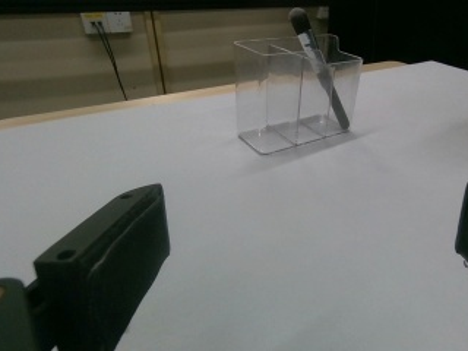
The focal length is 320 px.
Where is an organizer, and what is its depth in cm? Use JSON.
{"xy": [278, 103], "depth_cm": 30.2}
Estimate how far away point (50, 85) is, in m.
1.207
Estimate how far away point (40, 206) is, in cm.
24.7
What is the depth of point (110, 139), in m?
0.343
